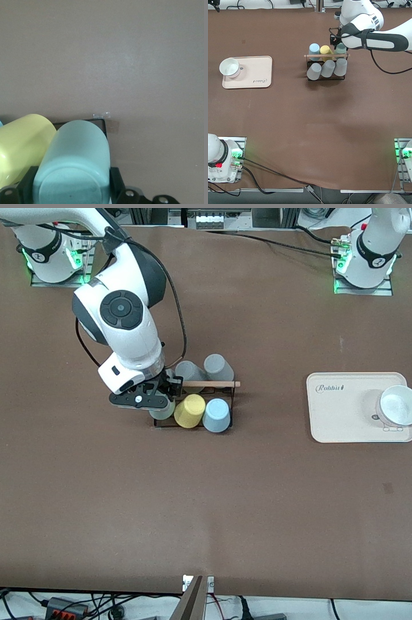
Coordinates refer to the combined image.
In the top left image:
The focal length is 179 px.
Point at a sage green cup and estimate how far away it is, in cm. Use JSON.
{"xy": [74, 176], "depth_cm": 12.0}
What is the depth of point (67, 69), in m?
0.318
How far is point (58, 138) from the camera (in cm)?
16.3
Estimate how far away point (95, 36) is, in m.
0.311
